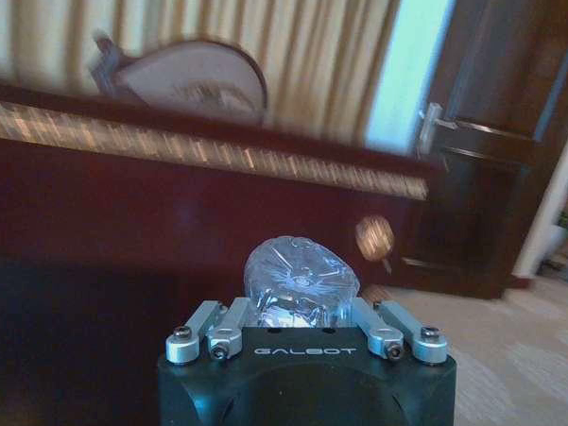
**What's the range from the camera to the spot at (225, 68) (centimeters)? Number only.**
177.9

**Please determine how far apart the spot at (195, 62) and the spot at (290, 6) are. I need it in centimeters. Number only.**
99.1

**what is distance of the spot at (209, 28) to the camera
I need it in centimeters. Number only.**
224.5

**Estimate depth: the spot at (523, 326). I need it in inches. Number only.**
79.6

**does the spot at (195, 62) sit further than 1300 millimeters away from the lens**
yes

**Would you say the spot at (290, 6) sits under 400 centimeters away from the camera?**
yes

